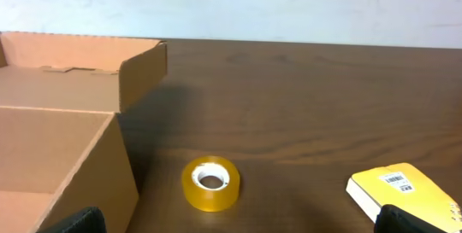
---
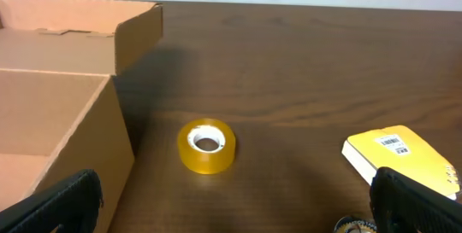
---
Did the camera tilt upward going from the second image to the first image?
yes
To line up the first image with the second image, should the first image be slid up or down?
up
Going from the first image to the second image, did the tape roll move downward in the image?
no
